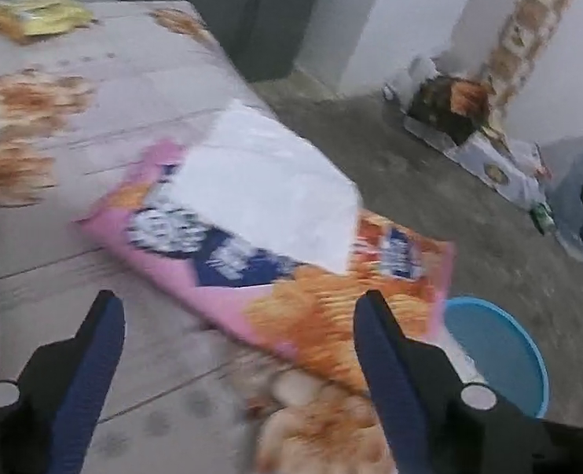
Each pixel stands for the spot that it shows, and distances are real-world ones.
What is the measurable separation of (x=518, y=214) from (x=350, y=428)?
1.382 metres

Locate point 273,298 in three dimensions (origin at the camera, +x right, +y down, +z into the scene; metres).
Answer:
(-0.010, 0.034, 0.264)

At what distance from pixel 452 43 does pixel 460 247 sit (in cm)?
93.1

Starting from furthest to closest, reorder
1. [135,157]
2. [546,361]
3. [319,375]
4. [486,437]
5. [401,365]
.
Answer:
[546,361] → [135,157] → [319,375] → [401,365] → [486,437]

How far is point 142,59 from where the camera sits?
0.412 meters

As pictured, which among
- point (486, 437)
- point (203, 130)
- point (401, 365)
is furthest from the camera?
point (203, 130)

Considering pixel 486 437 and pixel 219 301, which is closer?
pixel 486 437

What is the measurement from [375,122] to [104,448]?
141.0cm

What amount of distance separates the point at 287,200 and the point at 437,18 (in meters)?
1.531

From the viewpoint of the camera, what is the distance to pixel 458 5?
157.3cm

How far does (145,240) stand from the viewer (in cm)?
25.0

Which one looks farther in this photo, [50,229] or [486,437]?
[50,229]

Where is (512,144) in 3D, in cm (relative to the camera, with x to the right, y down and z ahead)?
(76.2, -29.5, 151.3)

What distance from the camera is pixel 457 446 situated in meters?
0.073

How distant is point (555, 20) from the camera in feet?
4.147

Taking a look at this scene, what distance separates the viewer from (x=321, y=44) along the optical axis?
4.743 ft

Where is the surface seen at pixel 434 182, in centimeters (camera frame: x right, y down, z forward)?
(41.8, -14.9, 135.9)

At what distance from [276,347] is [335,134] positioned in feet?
3.839

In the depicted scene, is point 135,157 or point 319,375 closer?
point 319,375

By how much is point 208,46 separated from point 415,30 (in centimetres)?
125.7

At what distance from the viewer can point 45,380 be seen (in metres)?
0.076

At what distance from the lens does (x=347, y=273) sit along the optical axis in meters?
0.296

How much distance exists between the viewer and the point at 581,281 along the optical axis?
1310mm
